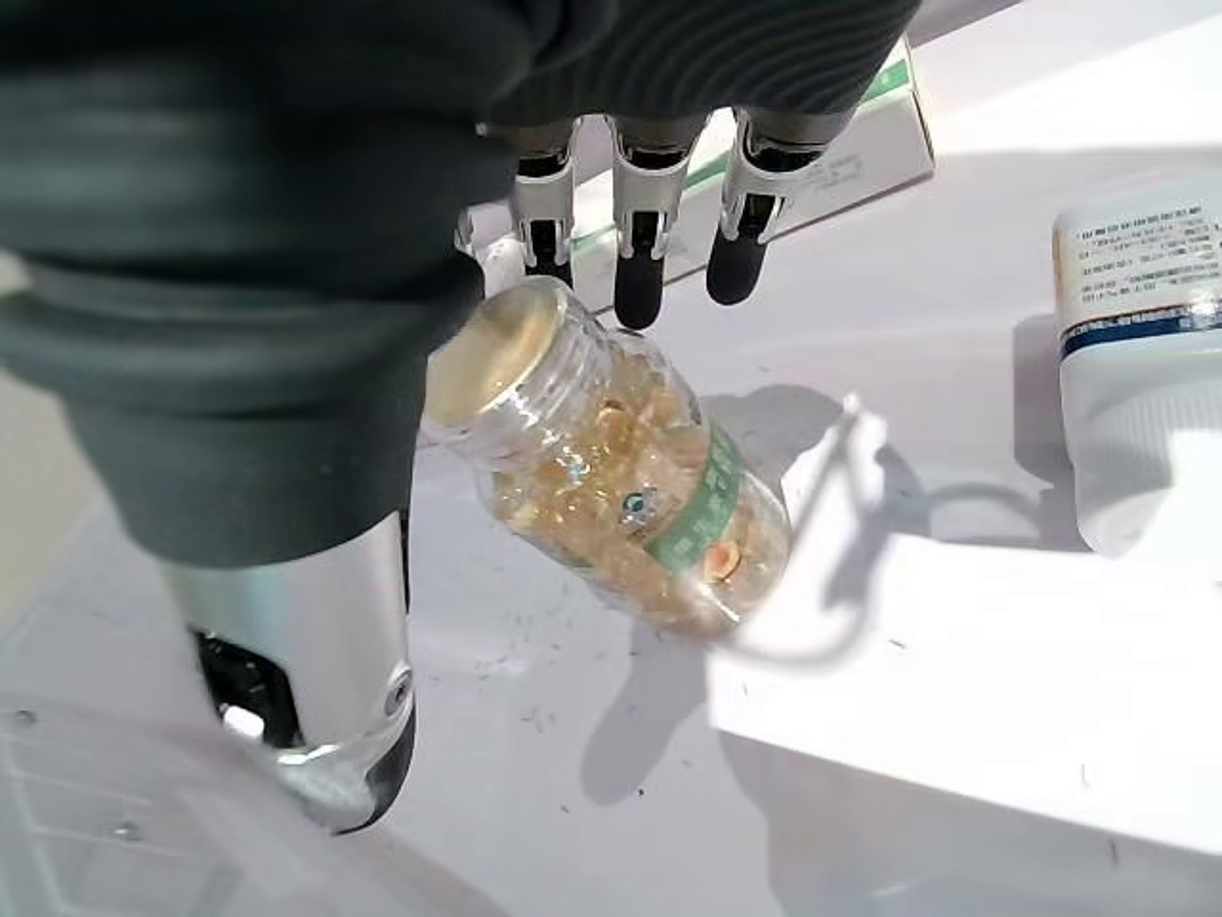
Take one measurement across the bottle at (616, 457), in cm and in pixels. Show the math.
True size ≈ 4.9 cm
Opposite edges: (524, 536), (692, 394)
Size in the image = √((692 - 524)² + (536 - 394)²) = 220 px
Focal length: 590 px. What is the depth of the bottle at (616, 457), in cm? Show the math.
Distance = focal length · true size / size in the image = 590 · 4.9 / 220 = 13.1 cm
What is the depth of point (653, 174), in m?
0.11
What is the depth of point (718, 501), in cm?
13.7
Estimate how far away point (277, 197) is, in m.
0.04
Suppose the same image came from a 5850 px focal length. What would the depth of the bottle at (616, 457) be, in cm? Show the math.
Distance = focal length · true size / size in the image = 5850 · 4.9 / 220 = 130.3 cm
